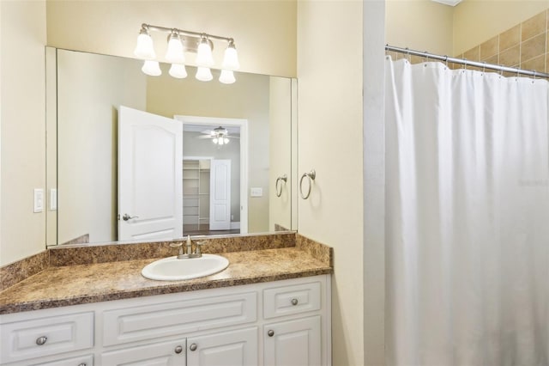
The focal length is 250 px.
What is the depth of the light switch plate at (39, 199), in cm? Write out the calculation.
Edge pixels: (38, 188), (38, 212)
True span ≈ 13.0 cm
Span in pixels = 212 - 188 = 24 px
Depth = focal length × true span / span in pixels = 250 × 13.0 / 24 = 135.4 cm
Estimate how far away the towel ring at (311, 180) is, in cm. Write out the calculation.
Edge pixels: (312, 170), (302, 199)
True span ≈ 20.3 cm
Span in pixels = √((312 - 302)² + (199 - 170)²) = 31 px
Depth = focal length × true span / span in pixels = 250 × 20.3 / 31 = 163.7 cm
